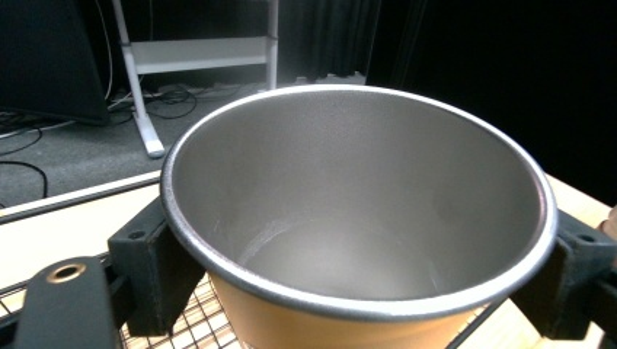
farther from camera (the spot at pixel (x=92, y=138) vs the spot at pixel (x=48, y=71)) ... spot at pixel (x=92, y=138)
distance camera to the spot at pixel (x=409, y=45) (meters) ... 1.4
depth offset the spot at pixel (x=109, y=19) relative to the spot at pixel (x=25, y=35) (meters) ... 0.4
the spot at pixel (x=160, y=162) depth (meters) ... 1.4
the spot at pixel (x=451, y=63) depth (meters) ... 1.3
real distance the spot at pixel (x=92, y=138) to the spot at pixel (x=160, y=162) (meters) ... 0.4
Euclidean distance the spot at pixel (x=109, y=19) to the spot at pixel (x=25, y=35) (meters) ... 0.5
